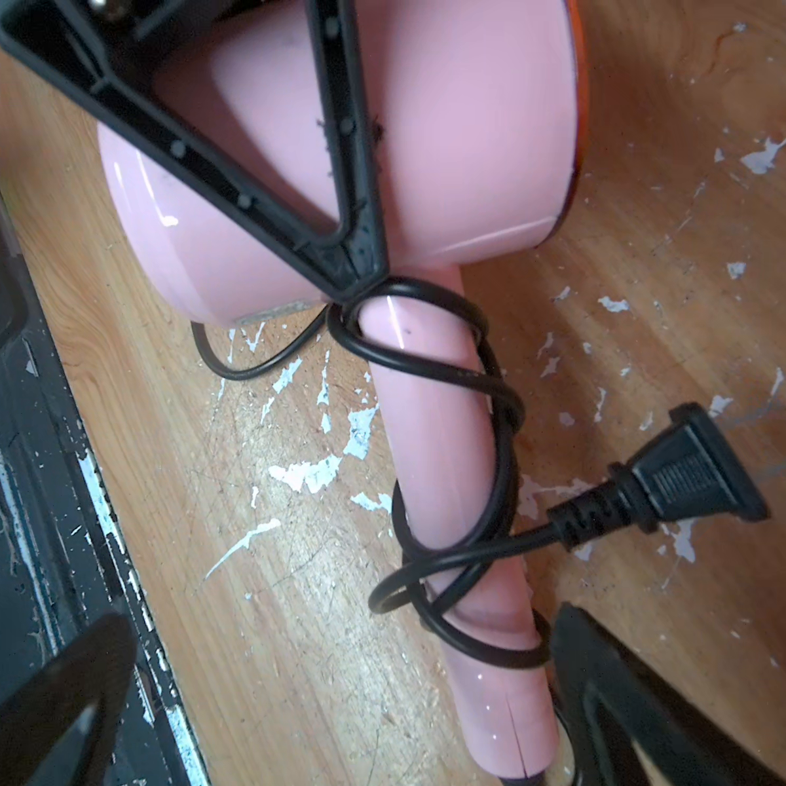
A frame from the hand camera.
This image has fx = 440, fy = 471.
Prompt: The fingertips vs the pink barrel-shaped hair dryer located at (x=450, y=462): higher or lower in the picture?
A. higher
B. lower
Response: B

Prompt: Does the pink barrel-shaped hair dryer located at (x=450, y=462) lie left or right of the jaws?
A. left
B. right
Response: B

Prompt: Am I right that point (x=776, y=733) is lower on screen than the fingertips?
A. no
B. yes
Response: B

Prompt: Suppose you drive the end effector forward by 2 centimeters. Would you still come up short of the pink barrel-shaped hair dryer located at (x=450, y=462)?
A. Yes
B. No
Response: A

